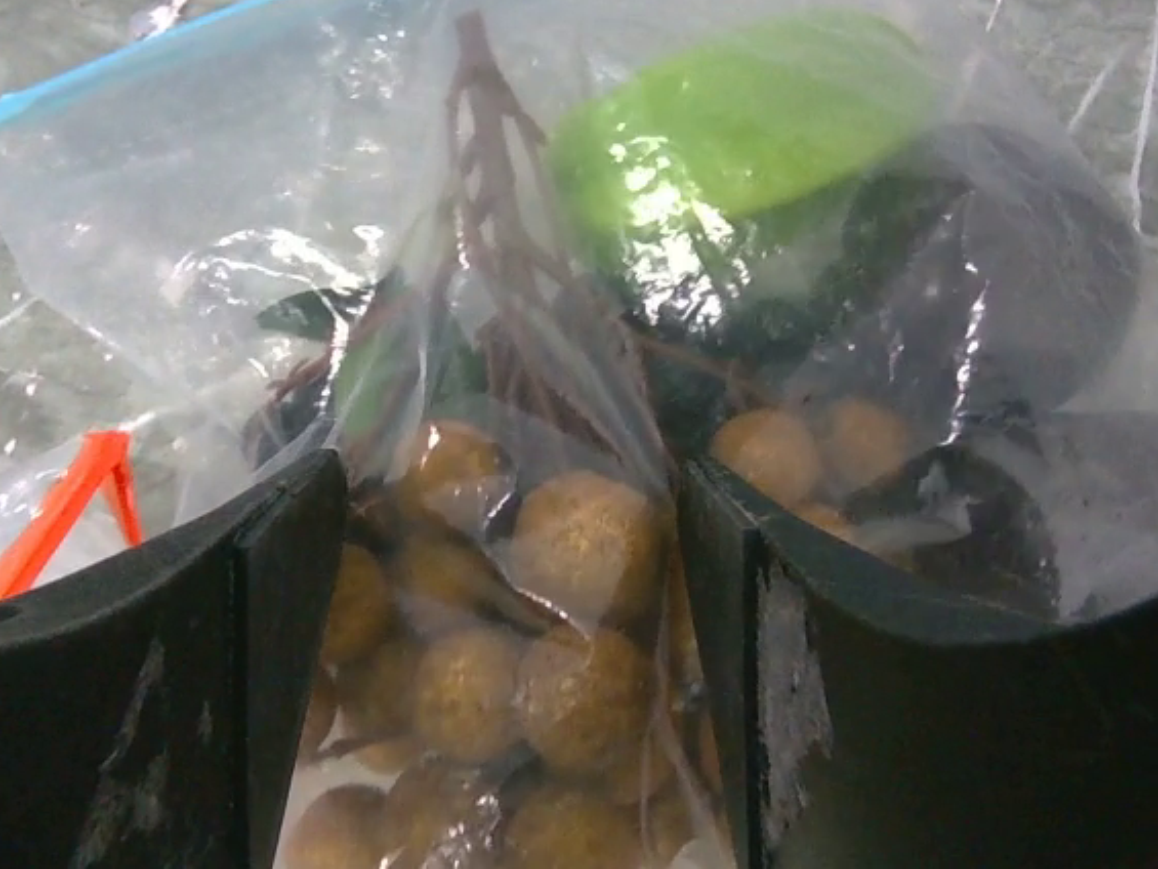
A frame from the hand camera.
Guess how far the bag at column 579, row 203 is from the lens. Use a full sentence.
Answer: Measured from the camera, the bag at column 579, row 203 is 174 mm away.
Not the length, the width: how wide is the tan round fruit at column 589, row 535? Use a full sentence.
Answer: The physical width of the tan round fruit at column 589, row 535 comes out to 26 mm.
